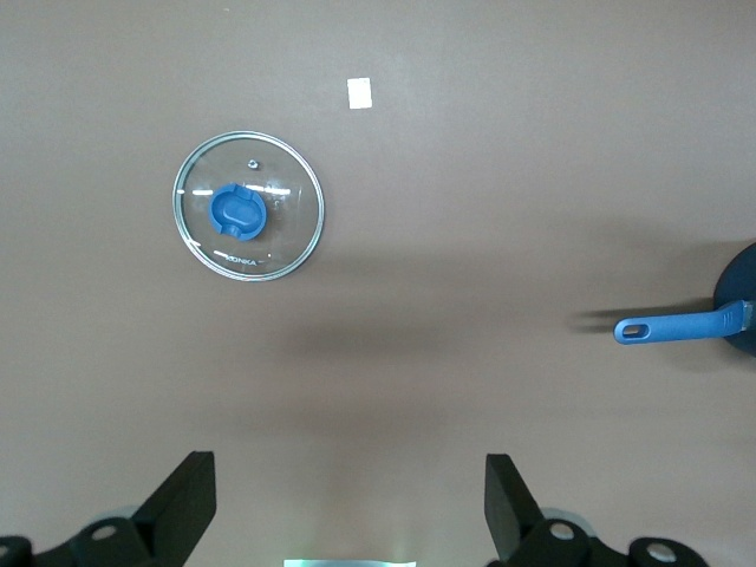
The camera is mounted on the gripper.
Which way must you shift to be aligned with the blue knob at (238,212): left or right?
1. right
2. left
2.
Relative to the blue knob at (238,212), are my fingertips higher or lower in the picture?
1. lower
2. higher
1.
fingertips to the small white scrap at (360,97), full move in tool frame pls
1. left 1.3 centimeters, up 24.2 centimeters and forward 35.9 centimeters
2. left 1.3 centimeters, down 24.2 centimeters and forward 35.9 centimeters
1.
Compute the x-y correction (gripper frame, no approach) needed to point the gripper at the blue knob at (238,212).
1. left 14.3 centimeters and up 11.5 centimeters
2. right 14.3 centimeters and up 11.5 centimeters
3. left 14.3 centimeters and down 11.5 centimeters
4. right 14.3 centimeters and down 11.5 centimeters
1.
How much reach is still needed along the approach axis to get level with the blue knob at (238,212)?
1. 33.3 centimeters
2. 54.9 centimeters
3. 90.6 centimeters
1.
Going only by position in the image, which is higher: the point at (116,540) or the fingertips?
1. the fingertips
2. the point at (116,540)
1.
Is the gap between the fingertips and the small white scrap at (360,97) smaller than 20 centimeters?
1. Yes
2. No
2.
